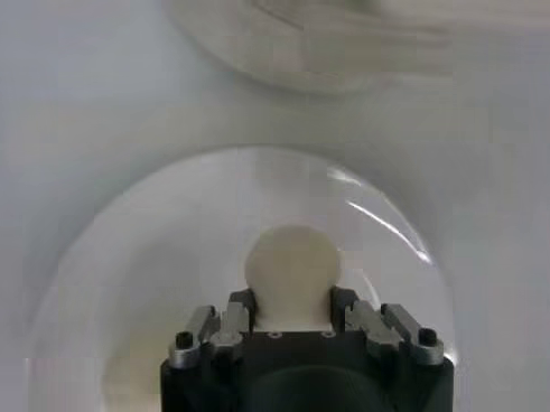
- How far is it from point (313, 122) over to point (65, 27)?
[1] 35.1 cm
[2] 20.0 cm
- 2
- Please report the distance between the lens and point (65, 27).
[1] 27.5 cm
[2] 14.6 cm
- 1
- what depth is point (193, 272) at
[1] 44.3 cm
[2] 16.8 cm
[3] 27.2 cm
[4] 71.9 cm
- 3
